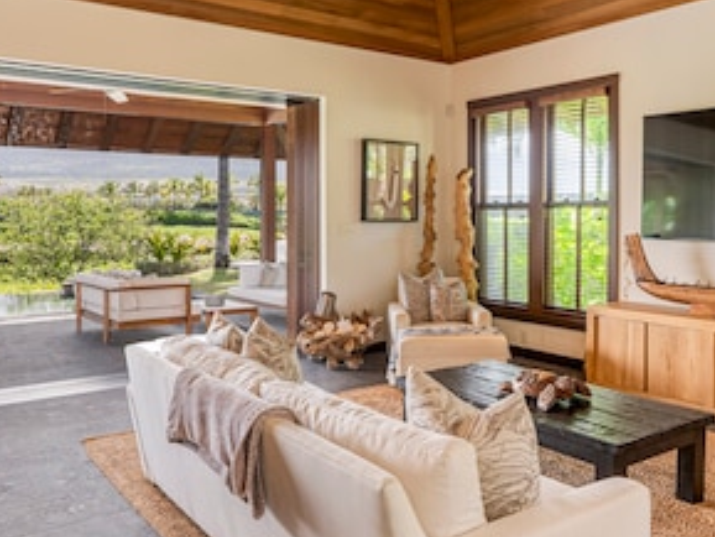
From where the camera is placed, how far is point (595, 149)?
5.74 m

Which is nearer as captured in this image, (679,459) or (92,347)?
(679,459)

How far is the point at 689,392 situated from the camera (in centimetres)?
456

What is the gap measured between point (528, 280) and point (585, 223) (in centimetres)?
87

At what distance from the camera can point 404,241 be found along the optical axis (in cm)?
716

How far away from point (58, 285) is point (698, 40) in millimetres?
9148

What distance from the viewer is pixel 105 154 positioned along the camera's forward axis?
36.3 feet

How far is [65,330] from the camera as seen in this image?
8.49 m

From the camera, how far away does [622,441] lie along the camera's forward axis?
2.90 m

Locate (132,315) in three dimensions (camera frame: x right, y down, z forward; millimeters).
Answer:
(-2352, 472, 7825)

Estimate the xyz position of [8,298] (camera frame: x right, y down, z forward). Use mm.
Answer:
(-4574, 350, 9951)

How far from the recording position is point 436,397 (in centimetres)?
216

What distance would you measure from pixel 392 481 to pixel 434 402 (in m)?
0.42

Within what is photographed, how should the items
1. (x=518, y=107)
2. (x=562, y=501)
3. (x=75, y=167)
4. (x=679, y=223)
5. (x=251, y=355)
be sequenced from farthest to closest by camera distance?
(x=75, y=167), (x=518, y=107), (x=679, y=223), (x=251, y=355), (x=562, y=501)

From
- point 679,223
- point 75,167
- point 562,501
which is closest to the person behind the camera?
point 562,501

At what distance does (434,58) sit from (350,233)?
2.06 meters

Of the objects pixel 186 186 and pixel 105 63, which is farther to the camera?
pixel 186 186

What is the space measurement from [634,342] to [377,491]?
3.72 m

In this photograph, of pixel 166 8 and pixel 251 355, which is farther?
pixel 166 8

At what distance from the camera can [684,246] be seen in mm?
5087

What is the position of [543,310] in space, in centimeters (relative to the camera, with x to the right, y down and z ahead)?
(176, 39, 636)

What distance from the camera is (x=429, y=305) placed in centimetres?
607

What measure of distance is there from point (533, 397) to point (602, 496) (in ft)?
4.70
